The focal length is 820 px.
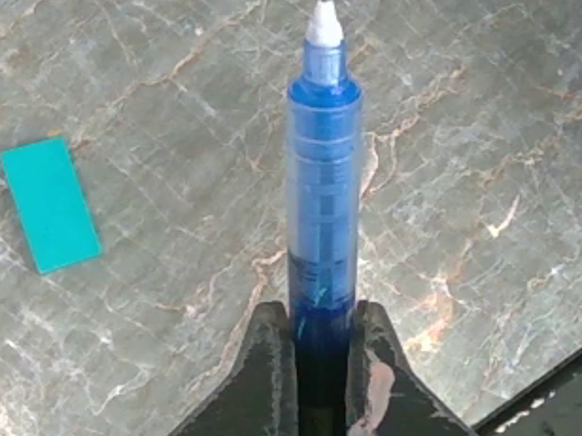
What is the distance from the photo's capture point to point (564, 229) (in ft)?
1.254

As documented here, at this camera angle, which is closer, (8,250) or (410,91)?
(8,250)

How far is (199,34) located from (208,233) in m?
0.086

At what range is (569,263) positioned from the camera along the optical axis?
1.250 ft

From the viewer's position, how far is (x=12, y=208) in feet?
1.085

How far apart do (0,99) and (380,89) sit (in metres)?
0.162

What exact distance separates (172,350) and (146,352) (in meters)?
0.011

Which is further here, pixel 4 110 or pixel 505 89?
pixel 505 89

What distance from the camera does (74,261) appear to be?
0.322 metres

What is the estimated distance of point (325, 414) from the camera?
9.4 cm

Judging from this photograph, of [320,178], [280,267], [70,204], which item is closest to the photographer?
[320,178]

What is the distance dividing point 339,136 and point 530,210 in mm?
300

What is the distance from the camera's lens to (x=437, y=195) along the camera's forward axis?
370 mm

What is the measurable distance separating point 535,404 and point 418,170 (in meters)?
0.120

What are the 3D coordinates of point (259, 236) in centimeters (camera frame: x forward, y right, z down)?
(35.1, -1.3, 0.8)

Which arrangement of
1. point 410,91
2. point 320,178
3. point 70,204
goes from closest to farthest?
point 320,178 → point 70,204 → point 410,91

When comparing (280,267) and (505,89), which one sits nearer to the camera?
(280,267)

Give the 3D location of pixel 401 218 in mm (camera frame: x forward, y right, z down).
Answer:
(365, 50, 0)

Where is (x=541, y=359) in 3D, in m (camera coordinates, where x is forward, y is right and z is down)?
(0.372, 0.116, 0.066)

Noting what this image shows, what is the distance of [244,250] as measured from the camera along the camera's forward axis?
349mm

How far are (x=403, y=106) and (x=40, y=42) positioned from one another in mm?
159

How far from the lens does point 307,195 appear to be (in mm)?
105

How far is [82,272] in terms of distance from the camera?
33.3cm
